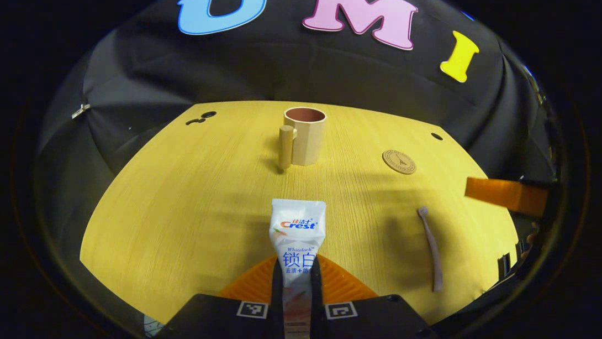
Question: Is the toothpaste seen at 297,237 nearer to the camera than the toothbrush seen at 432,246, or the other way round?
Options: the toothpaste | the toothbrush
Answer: the toothpaste

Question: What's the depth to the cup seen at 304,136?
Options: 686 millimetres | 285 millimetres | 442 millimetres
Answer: 285 millimetres

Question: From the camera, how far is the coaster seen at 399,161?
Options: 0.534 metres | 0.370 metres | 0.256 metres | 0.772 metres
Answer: 0.370 metres

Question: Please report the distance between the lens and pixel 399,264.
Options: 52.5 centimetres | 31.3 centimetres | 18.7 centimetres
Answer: 18.7 centimetres

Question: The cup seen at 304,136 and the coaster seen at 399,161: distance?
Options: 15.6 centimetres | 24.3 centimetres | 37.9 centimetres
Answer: 24.3 centimetres

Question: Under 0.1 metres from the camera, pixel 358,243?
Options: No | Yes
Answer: No

